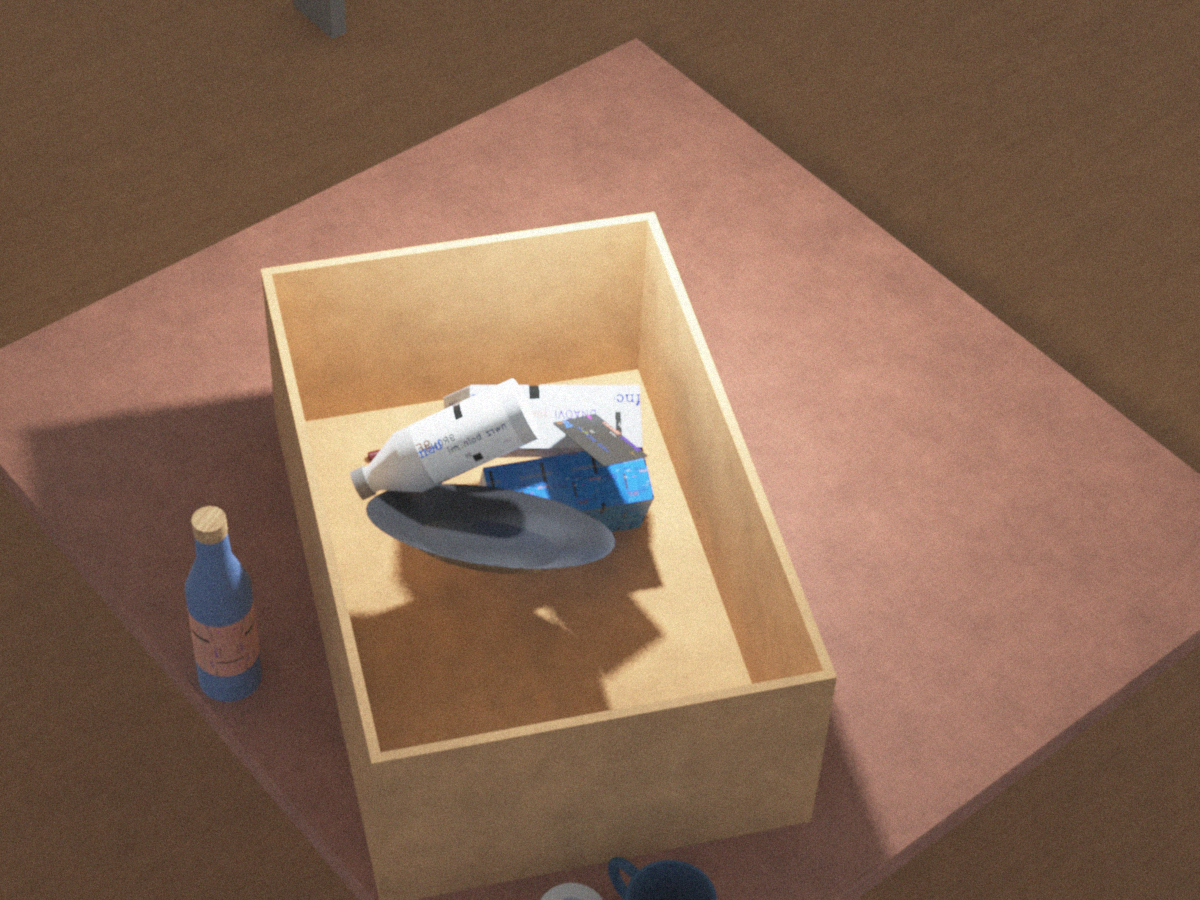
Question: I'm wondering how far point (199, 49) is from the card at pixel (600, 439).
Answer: Around 2.08 m.

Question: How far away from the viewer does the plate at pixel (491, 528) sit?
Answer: Looks like 2.22 m.

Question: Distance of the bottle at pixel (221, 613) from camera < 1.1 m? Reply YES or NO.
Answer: NO

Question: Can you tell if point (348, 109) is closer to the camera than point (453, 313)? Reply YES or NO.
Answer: NO

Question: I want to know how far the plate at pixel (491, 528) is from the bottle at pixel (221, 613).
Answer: It's about 0.27 m.

